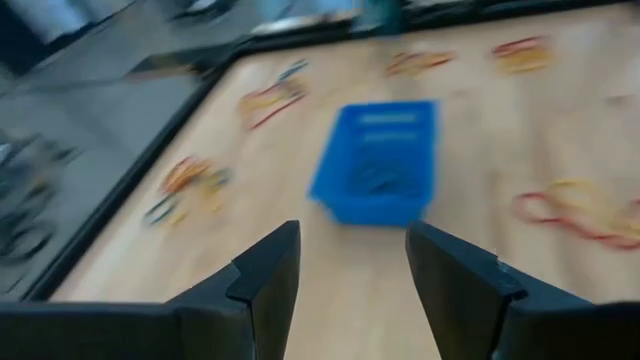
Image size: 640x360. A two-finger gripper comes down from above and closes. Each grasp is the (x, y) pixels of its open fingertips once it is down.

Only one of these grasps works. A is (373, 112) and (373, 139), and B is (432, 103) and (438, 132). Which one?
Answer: A

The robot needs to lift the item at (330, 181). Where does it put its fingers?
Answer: [[309, 175], [364, 155]]

